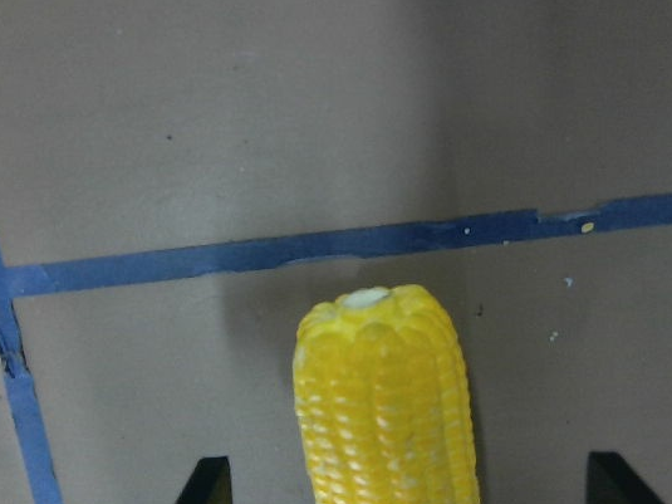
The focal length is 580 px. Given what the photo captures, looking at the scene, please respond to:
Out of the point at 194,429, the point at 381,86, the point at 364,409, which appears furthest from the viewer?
the point at 194,429

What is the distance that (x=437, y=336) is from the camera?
158 millimetres

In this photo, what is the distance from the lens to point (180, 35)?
6.96 inches

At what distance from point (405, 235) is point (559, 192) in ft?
0.166

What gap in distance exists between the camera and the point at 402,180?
18.3 centimetres

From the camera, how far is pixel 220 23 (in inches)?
6.91

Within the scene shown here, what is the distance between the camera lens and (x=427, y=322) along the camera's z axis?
0.159 meters

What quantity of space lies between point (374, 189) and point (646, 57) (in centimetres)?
9.1

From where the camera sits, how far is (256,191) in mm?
185

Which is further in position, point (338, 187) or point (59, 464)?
point (59, 464)

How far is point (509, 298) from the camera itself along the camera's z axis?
0.621ft

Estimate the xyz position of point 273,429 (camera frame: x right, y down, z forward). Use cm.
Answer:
(-2.2, 6.1, 20.2)

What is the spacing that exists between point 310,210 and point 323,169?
0.014m

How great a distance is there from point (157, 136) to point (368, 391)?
101 millimetres

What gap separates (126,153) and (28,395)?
3.57 inches

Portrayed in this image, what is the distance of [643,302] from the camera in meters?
0.188

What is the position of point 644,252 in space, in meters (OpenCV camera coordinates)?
(0.100, 0.000, 0.185)

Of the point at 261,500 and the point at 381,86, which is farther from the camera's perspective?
the point at 261,500

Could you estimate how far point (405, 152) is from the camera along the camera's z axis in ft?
0.594

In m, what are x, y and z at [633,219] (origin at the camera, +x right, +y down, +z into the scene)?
(0.095, -0.010, 0.183)

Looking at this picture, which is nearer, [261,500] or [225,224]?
[225,224]

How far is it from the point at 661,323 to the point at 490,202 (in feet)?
0.234

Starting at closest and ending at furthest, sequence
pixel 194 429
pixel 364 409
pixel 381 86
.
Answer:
pixel 364 409 → pixel 381 86 → pixel 194 429
